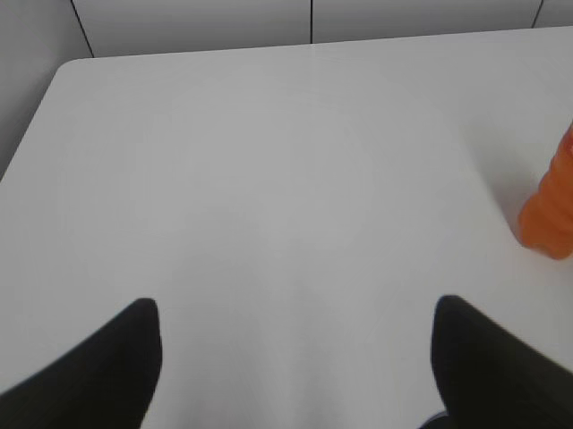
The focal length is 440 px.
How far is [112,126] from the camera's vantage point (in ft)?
1.891

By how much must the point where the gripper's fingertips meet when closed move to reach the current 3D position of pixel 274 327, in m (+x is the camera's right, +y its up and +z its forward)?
(-0.013, -0.072, 0.251)

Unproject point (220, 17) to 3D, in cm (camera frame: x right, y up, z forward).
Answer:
(-11.1, 30.8, 74.8)

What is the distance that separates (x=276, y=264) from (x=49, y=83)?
19.94 inches

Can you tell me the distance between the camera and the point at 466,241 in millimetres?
426

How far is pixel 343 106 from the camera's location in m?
0.586

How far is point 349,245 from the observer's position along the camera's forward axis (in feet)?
1.402

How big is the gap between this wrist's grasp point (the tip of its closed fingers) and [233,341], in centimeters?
26.2

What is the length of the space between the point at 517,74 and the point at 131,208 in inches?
21.28

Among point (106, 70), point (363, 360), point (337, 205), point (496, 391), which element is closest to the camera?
point (496, 391)

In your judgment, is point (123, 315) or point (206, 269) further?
point (206, 269)

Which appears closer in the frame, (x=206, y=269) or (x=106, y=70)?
(x=206, y=269)

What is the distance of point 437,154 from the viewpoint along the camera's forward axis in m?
0.515

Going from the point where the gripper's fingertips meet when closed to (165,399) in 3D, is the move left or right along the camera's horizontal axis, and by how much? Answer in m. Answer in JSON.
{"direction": "left", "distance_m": 0.094}

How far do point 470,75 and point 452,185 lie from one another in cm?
22.9

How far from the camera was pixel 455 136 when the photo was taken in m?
0.534

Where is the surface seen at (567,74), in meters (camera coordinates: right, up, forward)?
(0.388, 0.173, 0.614)

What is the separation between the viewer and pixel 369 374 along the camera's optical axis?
1.120 ft

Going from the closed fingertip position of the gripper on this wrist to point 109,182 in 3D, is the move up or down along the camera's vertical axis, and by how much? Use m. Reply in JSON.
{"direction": "up", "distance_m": 0.055}

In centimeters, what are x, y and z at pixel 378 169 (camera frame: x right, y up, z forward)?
(10.4, 3.5, 50.0)

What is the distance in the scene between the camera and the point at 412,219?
0.447 m

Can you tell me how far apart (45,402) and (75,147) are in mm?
534

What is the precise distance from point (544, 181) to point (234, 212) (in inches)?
11.61

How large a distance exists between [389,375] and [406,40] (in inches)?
21.13

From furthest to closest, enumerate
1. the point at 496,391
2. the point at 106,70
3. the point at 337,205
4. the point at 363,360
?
the point at 106,70 → the point at 337,205 → the point at 363,360 → the point at 496,391

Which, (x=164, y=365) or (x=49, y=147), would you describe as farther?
(x=49, y=147)

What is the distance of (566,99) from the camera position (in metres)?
0.577
